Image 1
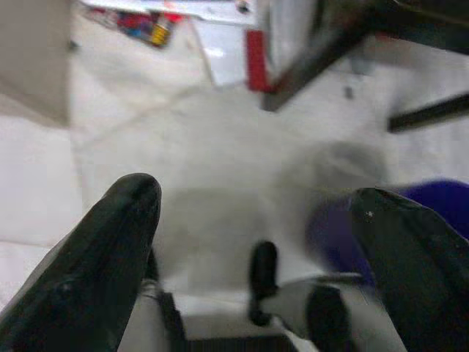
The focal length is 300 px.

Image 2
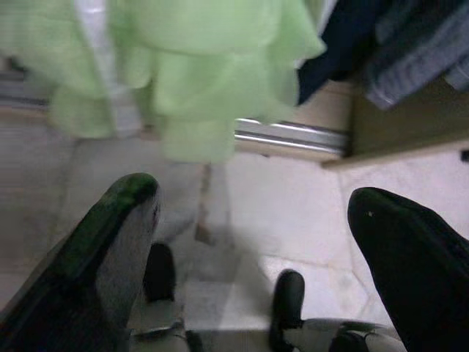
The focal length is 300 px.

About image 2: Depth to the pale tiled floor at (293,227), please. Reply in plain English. The pale tiled floor at (293,227) appears at a camera distance of 72.5 cm.
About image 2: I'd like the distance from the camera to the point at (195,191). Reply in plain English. The depth of the point at (195,191) is 69.3 cm.
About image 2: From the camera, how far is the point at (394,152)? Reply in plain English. The point at (394,152) sits 52.0 cm from the camera.
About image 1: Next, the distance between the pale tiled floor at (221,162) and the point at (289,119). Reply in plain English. The direct distance between the pale tiled floor at (221,162) and the point at (289,119) works out to 20.2 cm.
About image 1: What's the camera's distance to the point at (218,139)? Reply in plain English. Seen from the camera, the point at (218,139) lies at a depth of 69.8 cm.
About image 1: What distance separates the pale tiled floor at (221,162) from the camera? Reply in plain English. Along the camera's viewing axis, the pale tiled floor at (221,162) is 69.8 cm out.
